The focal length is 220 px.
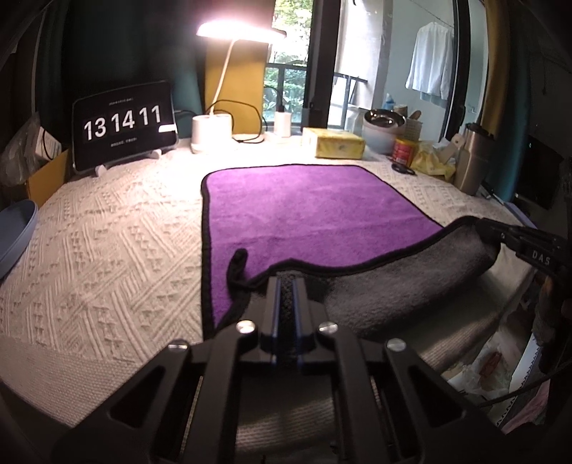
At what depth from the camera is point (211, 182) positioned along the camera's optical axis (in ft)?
0.972

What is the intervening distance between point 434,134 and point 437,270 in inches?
87.63

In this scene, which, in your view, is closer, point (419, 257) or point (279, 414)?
point (279, 414)

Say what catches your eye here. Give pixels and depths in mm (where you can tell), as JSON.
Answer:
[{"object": "clock tablet", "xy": [123, 125], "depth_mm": 336}, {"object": "blue dish", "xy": [14, 235]}, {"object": "purple towel", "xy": [307, 211], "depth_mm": 253}, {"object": "lit desk lamp", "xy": [210, 131], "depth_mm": 430}]

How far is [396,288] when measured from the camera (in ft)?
0.467

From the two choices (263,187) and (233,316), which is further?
(263,187)

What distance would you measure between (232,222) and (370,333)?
0.547 feet

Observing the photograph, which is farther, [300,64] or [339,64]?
[339,64]

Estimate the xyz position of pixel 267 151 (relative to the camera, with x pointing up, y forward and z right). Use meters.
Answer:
(0.171, 0.448, -0.035)

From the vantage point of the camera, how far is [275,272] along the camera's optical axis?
146 millimetres

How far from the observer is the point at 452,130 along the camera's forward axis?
831 millimetres

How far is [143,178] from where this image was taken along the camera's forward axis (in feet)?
0.992

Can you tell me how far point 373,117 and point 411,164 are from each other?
6.93 inches

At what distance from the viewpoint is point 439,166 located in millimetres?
422

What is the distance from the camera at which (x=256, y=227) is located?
219mm

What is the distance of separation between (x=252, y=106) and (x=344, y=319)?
0.506m

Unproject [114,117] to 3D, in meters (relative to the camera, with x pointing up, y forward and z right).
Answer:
(0.245, 0.318, -0.366)

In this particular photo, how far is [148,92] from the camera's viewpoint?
0.354 meters
